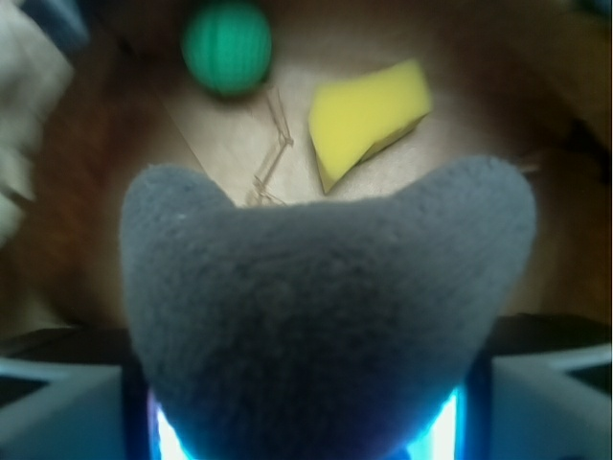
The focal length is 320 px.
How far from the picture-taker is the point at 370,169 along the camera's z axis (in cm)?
17.1

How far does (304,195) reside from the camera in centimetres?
17.3

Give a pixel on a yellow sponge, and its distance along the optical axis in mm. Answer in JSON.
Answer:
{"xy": [369, 115], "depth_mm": 158}

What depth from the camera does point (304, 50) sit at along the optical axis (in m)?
0.169

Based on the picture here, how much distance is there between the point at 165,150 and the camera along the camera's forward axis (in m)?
0.175

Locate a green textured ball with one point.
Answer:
(227,46)

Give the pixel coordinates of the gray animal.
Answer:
(326, 308)
